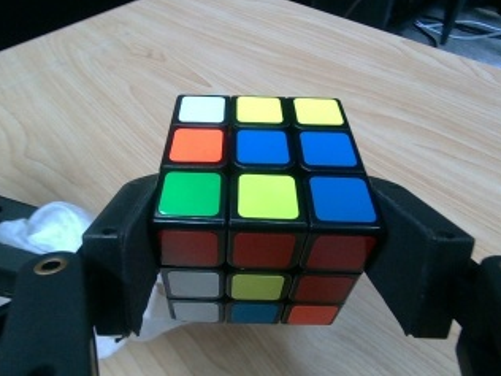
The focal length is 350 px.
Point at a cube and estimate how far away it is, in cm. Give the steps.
Pixel: (262, 168)
Endpoints: (155, 207), (383, 213)
Apparent span = √((383 - 155)² + (213 - 207)²) = 228 px
Physical span ≈ 5.3 cm
Distance from the camera = focal length × physical span / apparent span = 350 × 5.3 / 228 = 8.1 cm
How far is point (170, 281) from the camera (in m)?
0.092
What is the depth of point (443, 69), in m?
0.312
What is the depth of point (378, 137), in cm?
25.6
